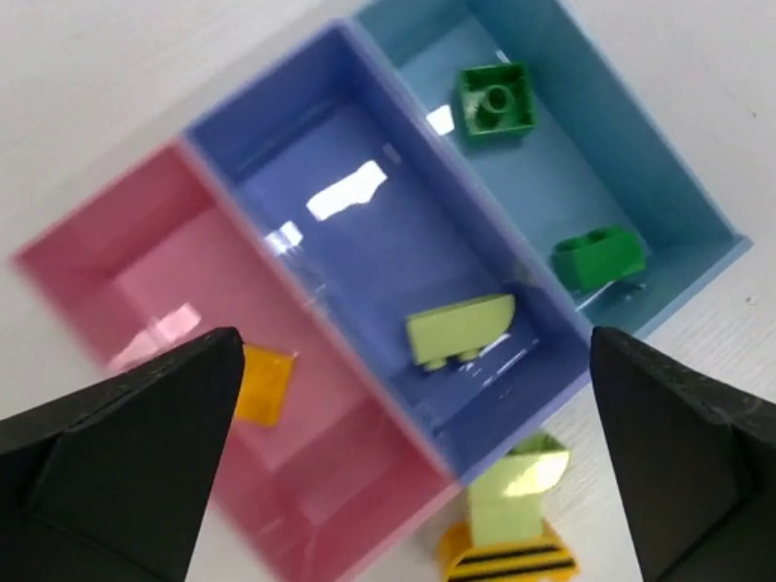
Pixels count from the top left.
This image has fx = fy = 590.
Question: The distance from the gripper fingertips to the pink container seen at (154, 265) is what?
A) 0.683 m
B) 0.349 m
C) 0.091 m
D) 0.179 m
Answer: D

